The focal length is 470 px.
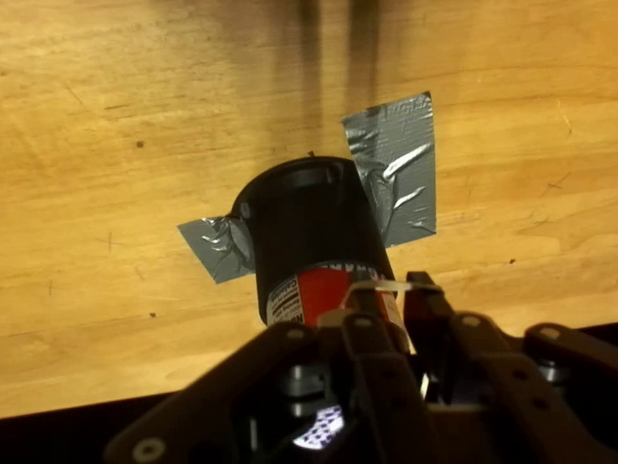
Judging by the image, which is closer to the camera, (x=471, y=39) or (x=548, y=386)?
(x=548, y=386)

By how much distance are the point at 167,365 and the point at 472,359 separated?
38.2cm

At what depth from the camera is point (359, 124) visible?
0.821ft

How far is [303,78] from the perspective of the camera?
0.22m

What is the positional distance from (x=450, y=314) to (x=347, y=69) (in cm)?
13.5

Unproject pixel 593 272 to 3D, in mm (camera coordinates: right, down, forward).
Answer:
(247, 35, 413)

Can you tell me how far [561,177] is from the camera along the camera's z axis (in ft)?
1.01

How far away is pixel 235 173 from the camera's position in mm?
264

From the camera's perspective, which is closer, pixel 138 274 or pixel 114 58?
pixel 114 58

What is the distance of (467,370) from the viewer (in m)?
0.11

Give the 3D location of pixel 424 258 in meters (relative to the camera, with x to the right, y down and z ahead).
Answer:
(0.088, 0.020, 0.360)

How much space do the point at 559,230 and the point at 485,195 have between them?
0.284 feet

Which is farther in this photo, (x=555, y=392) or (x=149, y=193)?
(x=149, y=193)

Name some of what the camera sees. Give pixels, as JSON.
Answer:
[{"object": "thin pale band", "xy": [383, 285]}]

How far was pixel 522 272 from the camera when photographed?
1.303 feet

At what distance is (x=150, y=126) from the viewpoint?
9.13 inches

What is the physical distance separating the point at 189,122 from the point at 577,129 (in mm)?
219

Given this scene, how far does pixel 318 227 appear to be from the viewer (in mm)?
251
